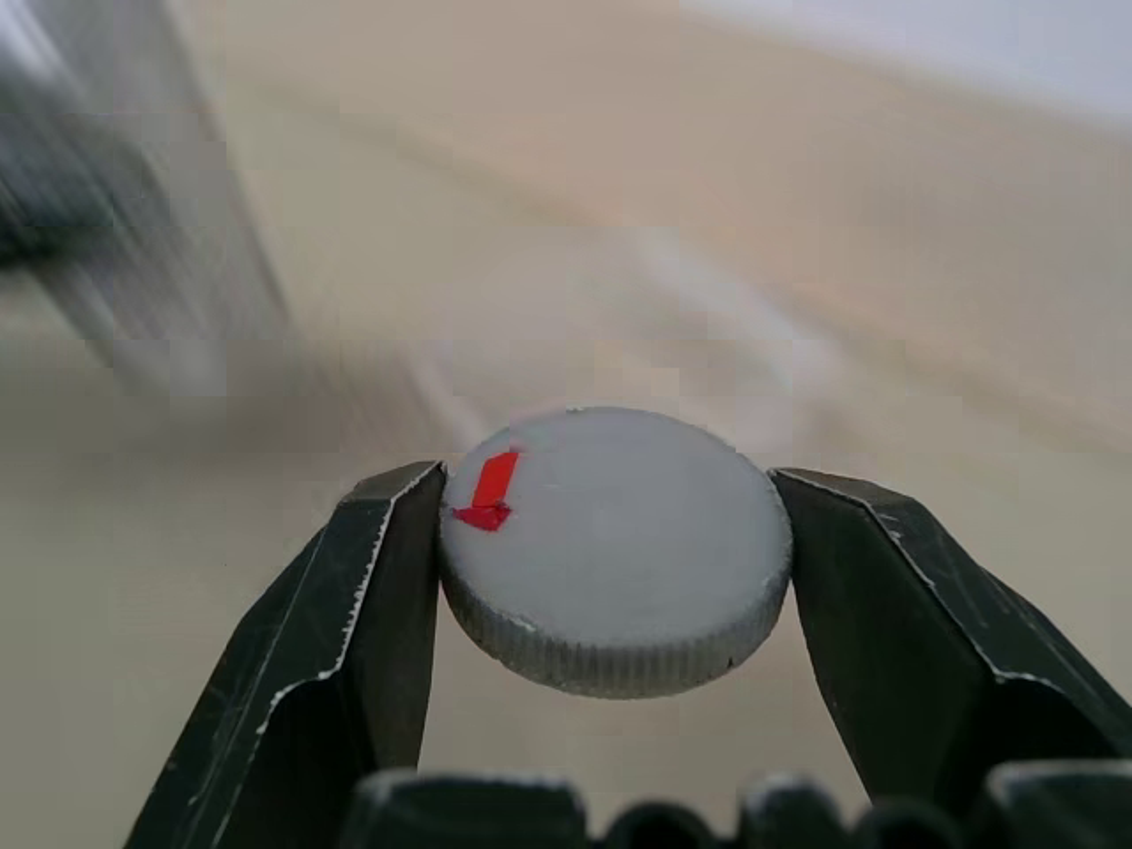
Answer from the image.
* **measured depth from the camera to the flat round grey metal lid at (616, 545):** 0.089m
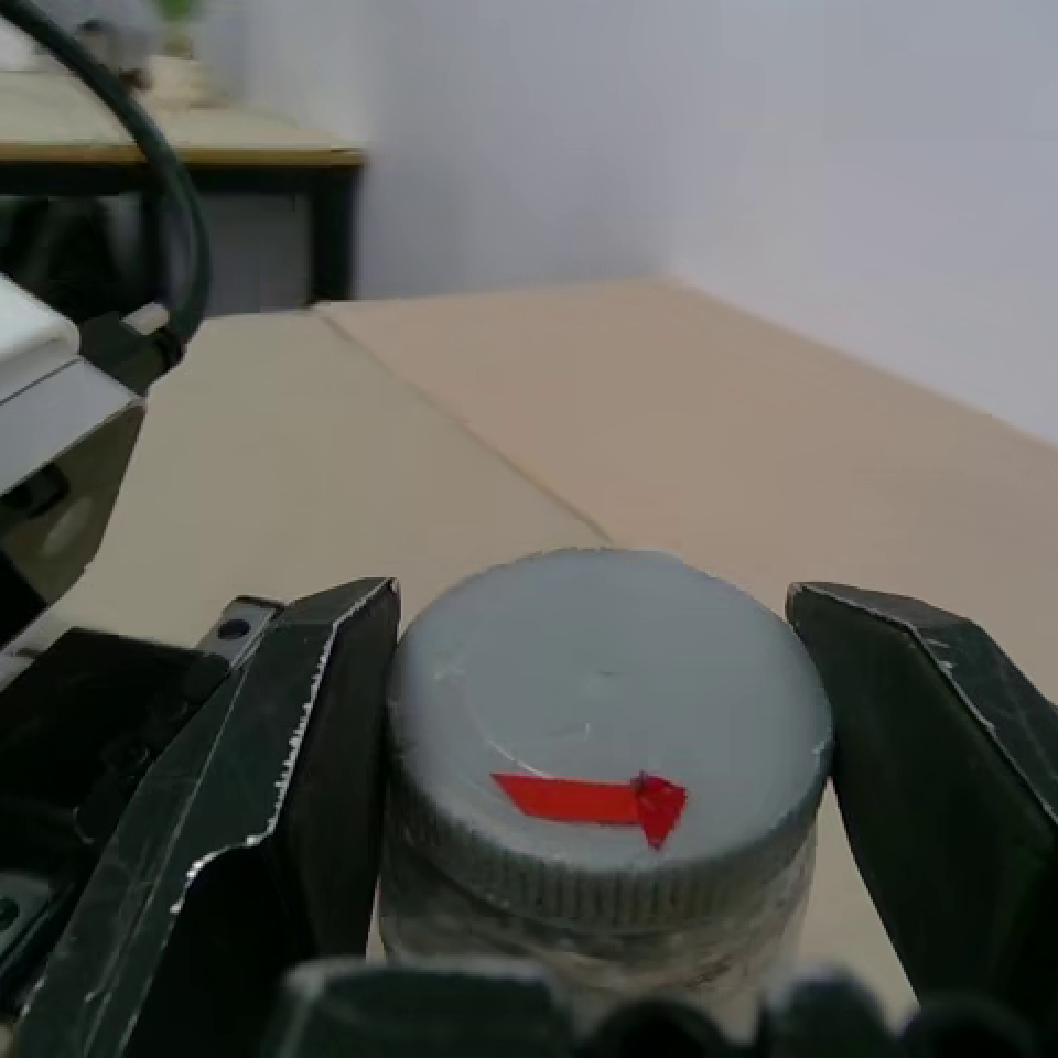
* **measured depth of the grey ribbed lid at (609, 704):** 0.084m
